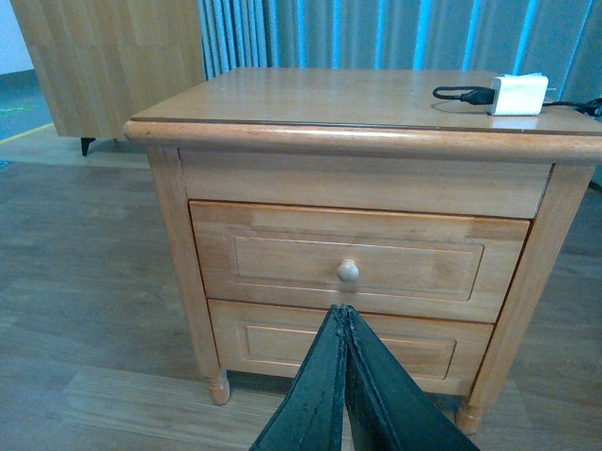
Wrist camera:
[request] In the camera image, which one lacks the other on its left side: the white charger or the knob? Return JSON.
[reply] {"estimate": "the knob"}
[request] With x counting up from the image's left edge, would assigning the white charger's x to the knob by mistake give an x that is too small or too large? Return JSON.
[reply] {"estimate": "too large"}
